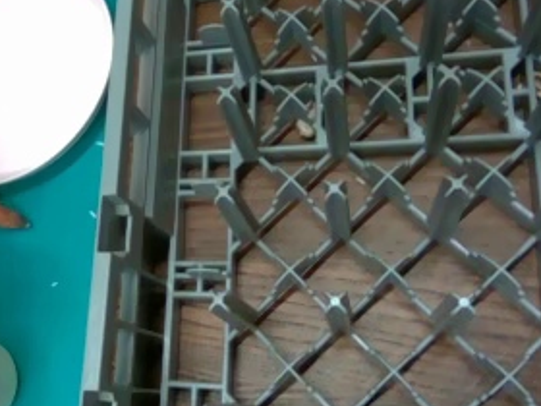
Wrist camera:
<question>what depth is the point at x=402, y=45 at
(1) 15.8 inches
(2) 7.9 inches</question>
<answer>(1) 15.8 inches</answer>
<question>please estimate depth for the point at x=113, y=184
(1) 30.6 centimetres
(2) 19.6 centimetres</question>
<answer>(1) 30.6 centimetres</answer>
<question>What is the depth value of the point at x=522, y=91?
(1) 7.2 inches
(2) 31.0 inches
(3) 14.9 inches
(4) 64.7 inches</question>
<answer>(3) 14.9 inches</answer>
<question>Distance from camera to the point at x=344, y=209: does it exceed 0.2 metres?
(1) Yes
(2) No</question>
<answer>(1) Yes</answer>
